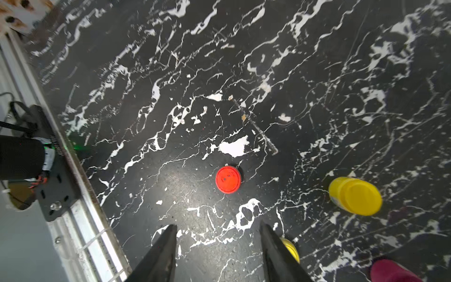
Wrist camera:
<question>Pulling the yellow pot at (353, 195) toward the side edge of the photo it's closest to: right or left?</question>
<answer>right</answer>
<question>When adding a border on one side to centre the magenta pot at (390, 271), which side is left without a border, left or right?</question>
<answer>left</answer>
